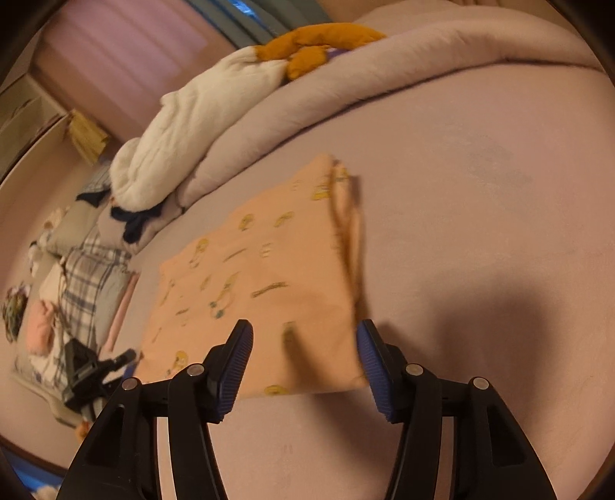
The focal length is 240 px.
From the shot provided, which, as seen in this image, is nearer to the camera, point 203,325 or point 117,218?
point 203,325

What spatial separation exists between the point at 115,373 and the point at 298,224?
45.1 cm

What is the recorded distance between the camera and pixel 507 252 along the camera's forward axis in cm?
10.6

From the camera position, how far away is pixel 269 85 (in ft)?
1.462

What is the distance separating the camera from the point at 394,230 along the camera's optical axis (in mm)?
166

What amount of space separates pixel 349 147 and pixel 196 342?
0.931ft

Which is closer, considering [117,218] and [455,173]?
[455,173]

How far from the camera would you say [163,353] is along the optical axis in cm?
26.3

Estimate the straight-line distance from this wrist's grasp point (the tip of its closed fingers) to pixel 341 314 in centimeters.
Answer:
2.4

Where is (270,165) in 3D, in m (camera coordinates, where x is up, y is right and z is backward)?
(0.164, -0.060, -0.369)

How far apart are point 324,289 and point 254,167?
0.345 meters

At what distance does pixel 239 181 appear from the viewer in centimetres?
42.3

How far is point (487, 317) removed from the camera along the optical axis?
10.1cm

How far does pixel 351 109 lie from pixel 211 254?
31.0 cm

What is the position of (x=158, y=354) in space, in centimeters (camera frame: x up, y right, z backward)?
(-12.8, -20.9, -27.1)

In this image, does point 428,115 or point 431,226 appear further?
point 428,115

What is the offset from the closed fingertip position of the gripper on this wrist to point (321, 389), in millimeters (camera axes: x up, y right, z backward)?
(-34, 7, 7)

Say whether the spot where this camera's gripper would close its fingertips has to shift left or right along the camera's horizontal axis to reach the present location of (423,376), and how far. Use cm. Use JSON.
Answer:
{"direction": "right", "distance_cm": 3.8}

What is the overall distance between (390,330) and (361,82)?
365 mm

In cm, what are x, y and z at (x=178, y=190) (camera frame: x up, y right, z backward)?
(20.2, -35.2, -55.9)

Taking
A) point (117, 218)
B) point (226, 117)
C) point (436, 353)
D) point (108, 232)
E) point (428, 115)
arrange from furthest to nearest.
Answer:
1. point (108, 232)
2. point (117, 218)
3. point (226, 117)
4. point (428, 115)
5. point (436, 353)

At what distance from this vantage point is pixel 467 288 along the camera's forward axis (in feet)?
0.381

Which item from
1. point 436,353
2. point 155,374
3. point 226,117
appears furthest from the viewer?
point 226,117

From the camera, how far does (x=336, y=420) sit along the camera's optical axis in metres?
0.120

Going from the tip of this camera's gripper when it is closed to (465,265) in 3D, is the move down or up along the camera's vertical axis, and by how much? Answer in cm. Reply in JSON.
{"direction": "up", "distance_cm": 3.5}

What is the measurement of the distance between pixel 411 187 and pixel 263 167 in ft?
0.935

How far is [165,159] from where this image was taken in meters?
0.437
